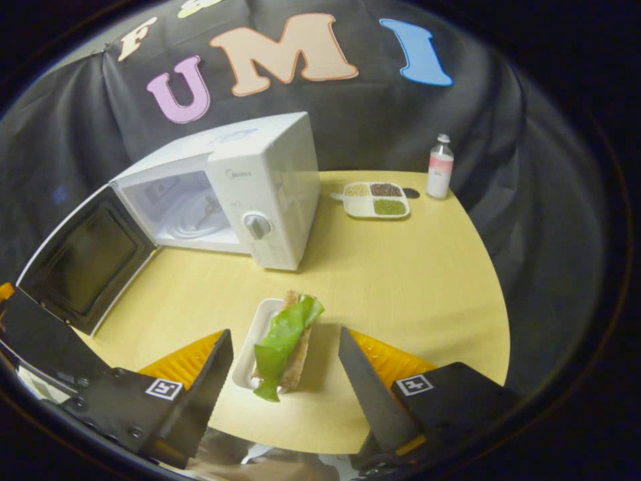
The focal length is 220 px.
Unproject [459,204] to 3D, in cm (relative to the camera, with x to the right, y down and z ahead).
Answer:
(38.2, -11.0, 48.0)

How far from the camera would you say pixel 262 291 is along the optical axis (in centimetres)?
36.6

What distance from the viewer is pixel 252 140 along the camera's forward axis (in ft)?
0.806

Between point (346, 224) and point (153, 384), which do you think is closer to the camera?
point (153, 384)

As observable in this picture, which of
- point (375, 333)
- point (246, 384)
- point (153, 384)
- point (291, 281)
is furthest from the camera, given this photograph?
point (291, 281)

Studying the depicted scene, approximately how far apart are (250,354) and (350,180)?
562mm

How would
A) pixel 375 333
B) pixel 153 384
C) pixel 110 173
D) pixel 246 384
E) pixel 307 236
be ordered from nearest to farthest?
1. pixel 153 384
2. pixel 246 384
3. pixel 375 333
4. pixel 307 236
5. pixel 110 173

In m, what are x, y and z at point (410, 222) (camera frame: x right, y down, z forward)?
(0.206, -0.046, 0.451)

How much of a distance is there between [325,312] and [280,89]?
0.634 meters

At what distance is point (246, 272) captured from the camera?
0.404 meters

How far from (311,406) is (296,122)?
19.66 inches

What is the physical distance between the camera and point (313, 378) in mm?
242

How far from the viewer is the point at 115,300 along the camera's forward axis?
329 millimetres

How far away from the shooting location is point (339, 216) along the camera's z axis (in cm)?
49.5

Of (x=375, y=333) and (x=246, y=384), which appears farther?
(x=375, y=333)

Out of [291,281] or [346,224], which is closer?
[291,281]

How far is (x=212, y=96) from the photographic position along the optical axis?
46.5 cm

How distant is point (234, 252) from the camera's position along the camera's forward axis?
1.468 ft

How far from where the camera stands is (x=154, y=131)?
57.1 centimetres

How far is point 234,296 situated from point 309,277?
0.146 meters

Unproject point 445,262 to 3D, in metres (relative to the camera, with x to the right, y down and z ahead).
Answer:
(0.246, 0.045, 0.362)

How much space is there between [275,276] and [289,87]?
1.852 ft

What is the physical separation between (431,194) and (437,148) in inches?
5.47
